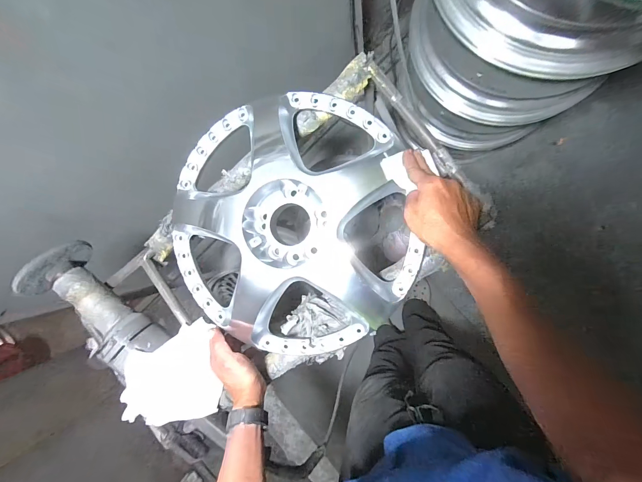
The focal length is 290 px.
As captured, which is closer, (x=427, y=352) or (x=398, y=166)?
(x=398, y=166)

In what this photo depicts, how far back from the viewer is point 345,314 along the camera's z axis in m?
0.502

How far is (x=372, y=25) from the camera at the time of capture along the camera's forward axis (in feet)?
3.378

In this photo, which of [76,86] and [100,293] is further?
[76,86]

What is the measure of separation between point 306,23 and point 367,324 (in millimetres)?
756

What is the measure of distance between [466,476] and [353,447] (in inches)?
12.47

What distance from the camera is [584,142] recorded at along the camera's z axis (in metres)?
1.138

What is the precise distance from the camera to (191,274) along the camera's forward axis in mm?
525

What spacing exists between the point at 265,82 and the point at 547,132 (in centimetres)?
97.1

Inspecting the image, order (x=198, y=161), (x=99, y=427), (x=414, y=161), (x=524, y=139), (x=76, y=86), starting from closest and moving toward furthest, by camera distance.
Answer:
1. (x=414, y=161)
2. (x=198, y=161)
3. (x=76, y=86)
4. (x=524, y=139)
5. (x=99, y=427)

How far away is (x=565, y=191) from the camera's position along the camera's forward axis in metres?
1.107

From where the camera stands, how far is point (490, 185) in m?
1.120

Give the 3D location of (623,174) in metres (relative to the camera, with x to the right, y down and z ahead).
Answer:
(1.117, -0.245, 1.070)

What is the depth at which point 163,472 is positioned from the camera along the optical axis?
1.178 meters

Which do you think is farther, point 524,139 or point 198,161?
point 524,139

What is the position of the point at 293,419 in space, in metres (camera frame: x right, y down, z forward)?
(-0.119, 0.782, 1.272)

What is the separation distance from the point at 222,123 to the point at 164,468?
1407 mm

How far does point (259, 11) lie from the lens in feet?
2.280

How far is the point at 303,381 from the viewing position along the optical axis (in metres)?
1.290

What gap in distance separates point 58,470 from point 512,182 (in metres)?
1.980

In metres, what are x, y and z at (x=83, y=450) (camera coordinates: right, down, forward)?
(-0.893, 0.791, 1.092)

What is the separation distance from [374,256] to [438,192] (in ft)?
2.015

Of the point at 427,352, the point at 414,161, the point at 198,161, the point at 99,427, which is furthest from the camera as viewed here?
the point at 99,427
